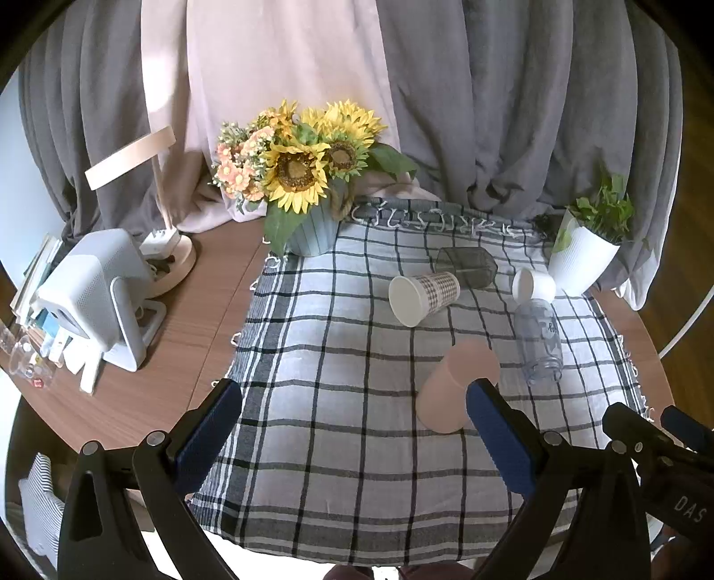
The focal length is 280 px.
distance from the checked cloth at 339,366 to the white potted plant at 584,250 is roughly 19.0 inches
A straight line from the pink cup at 455,388 to the blue pot at 314,232 would be 13.4 inches long.
Measured in 3D, the distance from the dark tinted cup at 468,267 to the wooden table at 169,357 is 19.5 inches.
In this image, the depth of the blue pot at 314,232 is roughly 17.9 inches.
In this photo, of the spot at 342,228 and the checked cloth at 339,366, the more distant one is the spot at 342,228.
